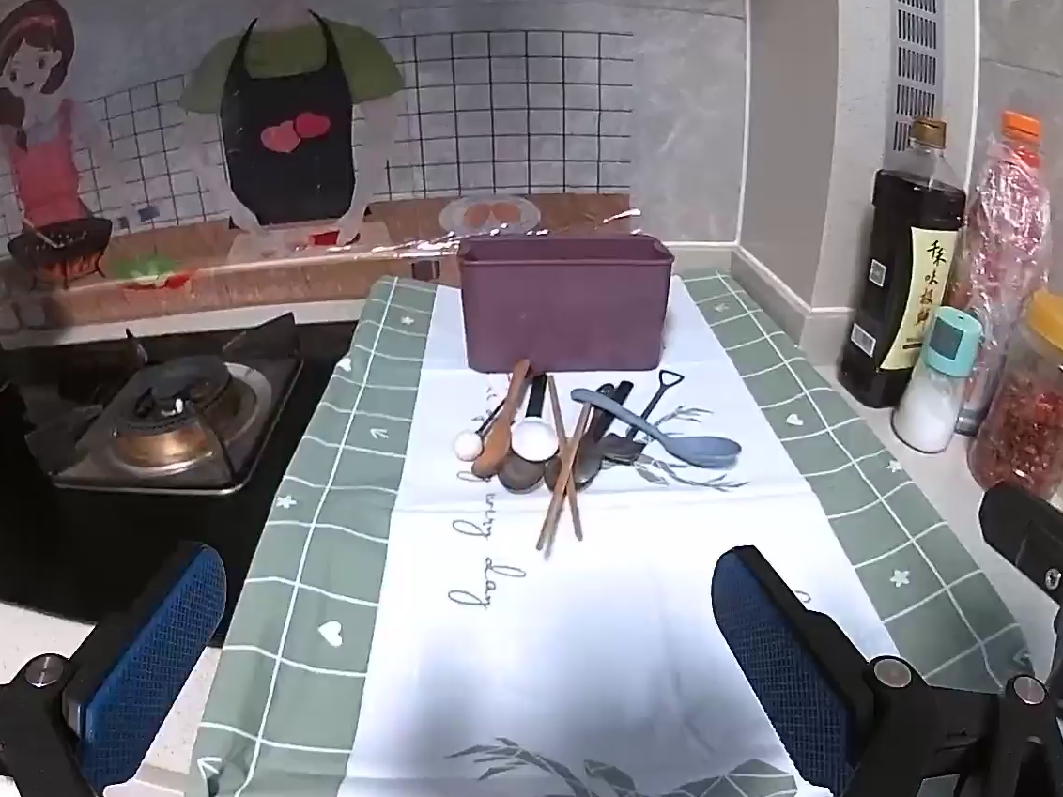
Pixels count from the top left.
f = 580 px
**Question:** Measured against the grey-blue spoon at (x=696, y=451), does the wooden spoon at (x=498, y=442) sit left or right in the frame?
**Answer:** left

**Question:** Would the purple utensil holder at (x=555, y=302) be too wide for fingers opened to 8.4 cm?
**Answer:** yes

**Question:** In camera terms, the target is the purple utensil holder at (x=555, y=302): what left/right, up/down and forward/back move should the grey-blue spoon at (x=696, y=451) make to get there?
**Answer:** left by 9.7 cm, up by 12.0 cm, forward by 8.2 cm

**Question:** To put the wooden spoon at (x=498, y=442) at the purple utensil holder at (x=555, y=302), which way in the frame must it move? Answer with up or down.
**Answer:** up

